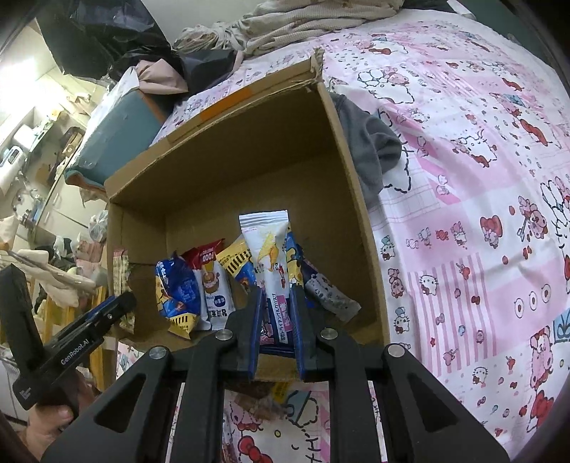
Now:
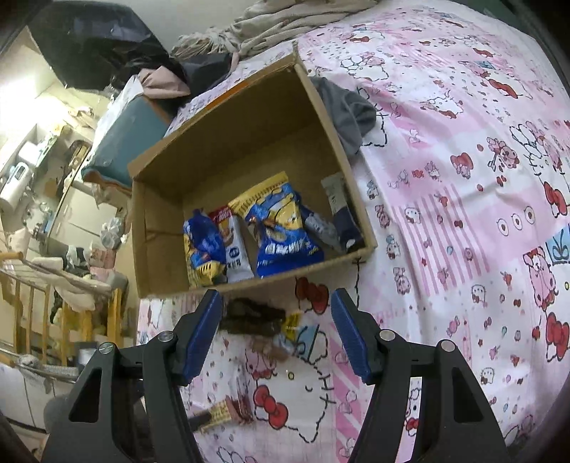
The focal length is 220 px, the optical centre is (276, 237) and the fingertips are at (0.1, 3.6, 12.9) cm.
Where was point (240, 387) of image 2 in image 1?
[225, 437]
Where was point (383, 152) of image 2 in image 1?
[405, 200]
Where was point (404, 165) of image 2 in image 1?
[428, 221]
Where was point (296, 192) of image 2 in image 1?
[299, 246]
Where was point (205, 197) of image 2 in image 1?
[192, 229]
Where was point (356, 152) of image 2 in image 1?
[374, 197]
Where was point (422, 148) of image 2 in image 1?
[451, 203]
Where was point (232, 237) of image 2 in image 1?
[217, 284]
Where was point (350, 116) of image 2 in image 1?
[372, 150]
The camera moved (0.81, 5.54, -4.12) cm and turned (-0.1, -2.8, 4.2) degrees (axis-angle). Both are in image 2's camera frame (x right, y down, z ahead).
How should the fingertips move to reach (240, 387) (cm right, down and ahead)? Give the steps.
Match in image 1: (225, 437)
Lens distortion: too large to triangulate
Depth ~ 21.0 cm
Right of the camera ~ -4.1 cm
Down from the camera ~ 17.5 cm
Offset = (right, down, depth) - fingertips = (-4.1, 17.5, 21.0) - (0.1, 3.6, 12.9) = (-4.2, 13.9, 8.1) cm
Would closing now pinch that exact spot? no
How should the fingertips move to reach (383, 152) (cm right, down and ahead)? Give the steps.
Match in image 1: (405, 200)
Lens distortion: too large to triangulate
Depth ~ 23.1 cm
Right of the camera ~ 13.1 cm
Down from the camera ~ -10.3 cm
Offset = (right, down, depth) - fingertips = (13.1, -10.3, 23.1) - (0.1, 3.6, 12.9) = (13.0, -13.9, 10.2) cm
Would closing now pinch that exact spot? no
